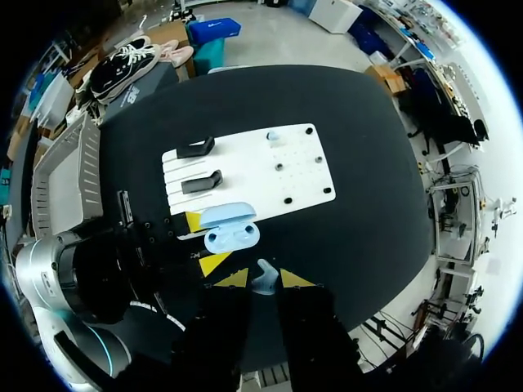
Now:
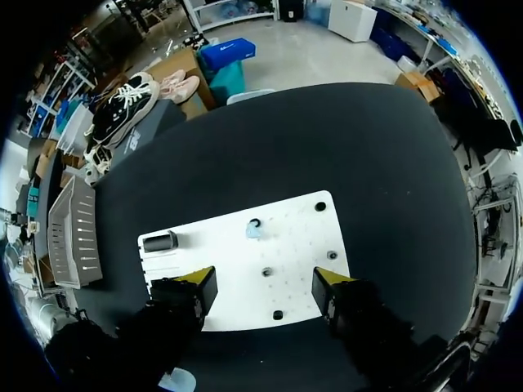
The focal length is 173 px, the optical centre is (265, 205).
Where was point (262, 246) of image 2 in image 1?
[274, 151]
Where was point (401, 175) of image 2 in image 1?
[358, 125]
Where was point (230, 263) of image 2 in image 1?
[252, 162]
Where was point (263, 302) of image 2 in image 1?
[276, 190]
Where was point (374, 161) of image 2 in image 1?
[340, 113]
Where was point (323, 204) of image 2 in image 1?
[310, 129]
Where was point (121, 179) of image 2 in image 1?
[139, 114]
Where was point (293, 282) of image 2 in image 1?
[296, 175]
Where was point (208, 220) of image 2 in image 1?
[235, 134]
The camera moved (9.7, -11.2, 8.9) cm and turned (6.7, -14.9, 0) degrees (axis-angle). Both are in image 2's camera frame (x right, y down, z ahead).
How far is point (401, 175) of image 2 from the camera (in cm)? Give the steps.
Match in image 1: (358, 125)
Lens distortion: too large to triangulate
Depth by eye ≈ 20.7 cm
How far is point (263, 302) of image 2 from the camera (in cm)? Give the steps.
Match in image 1: (276, 190)
Lens distortion: too large to triangulate
Depth by eye ≈ 19.2 cm
